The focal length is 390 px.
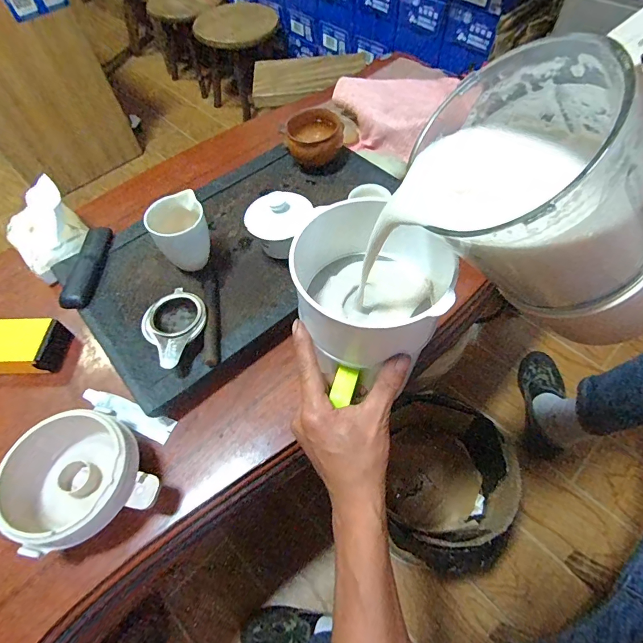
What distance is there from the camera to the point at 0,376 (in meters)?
0.504

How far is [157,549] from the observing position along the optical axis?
0.406 meters

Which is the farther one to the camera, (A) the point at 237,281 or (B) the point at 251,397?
(A) the point at 237,281

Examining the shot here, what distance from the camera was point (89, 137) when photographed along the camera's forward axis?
4.296 feet

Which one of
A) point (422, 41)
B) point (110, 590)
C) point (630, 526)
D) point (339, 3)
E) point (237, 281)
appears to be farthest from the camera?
point (339, 3)

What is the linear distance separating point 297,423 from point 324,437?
2.9 cm

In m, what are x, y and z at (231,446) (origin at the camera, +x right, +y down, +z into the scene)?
(-0.105, 0.146, 0.454)

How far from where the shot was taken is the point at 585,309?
0.307 m

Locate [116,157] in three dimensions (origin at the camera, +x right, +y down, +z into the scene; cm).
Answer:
(-73.3, -58.5, 139.0)

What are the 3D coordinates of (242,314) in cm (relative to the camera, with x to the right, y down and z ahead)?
(-10.3, -0.9, 50.8)

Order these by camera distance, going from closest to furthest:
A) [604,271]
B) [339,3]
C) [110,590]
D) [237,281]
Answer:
[604,271] → [110,590] → [237,281] → [339,3]

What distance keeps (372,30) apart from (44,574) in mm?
1518

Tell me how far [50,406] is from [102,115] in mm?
1222

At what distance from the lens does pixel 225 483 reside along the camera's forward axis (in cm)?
43.3

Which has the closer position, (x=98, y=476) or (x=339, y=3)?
(x=98, y=476)

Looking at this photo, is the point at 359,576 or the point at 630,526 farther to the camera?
the point at 630,526

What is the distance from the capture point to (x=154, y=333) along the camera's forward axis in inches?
18.13

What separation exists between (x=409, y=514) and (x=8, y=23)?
1.566m

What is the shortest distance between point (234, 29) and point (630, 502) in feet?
6.079

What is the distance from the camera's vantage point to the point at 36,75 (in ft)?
3.742

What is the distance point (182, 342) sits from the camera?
461 millimetres

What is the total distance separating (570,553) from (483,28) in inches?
48.93

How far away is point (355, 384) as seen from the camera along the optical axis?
359 mm
